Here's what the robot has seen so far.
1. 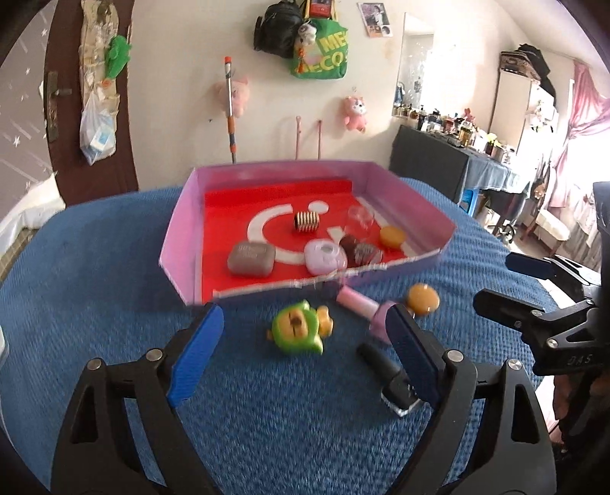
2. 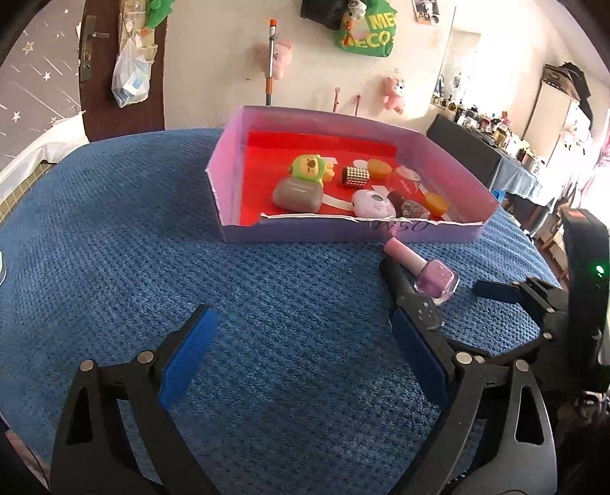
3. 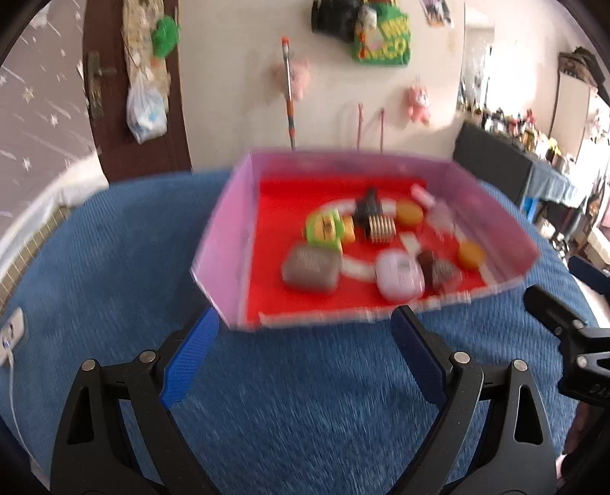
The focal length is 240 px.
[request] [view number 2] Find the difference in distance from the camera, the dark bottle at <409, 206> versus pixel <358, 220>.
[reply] 0.058 meters
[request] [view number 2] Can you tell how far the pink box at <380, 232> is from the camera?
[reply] 0.203 meters
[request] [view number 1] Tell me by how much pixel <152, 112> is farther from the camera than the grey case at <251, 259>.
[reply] 0.778 meters
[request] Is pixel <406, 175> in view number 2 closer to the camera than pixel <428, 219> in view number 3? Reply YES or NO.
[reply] NO
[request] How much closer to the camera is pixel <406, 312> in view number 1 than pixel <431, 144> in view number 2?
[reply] 0.238 meters
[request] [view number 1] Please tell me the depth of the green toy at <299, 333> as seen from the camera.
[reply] 0.164 meters
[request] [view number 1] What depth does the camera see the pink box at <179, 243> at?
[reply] 0.210 meters
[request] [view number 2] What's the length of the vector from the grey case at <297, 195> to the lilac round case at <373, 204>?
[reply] 0.076 meters
